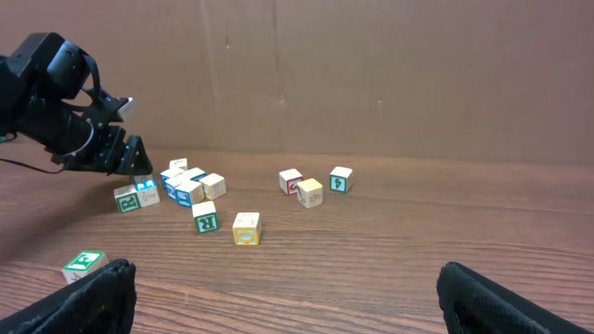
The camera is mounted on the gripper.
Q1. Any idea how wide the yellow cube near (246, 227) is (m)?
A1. 0.035 m

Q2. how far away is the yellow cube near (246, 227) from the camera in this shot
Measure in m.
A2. 0.371 m

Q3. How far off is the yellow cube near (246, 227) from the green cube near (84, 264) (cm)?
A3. 17.8 cm

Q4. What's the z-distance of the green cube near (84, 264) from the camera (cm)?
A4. 32.4 cm

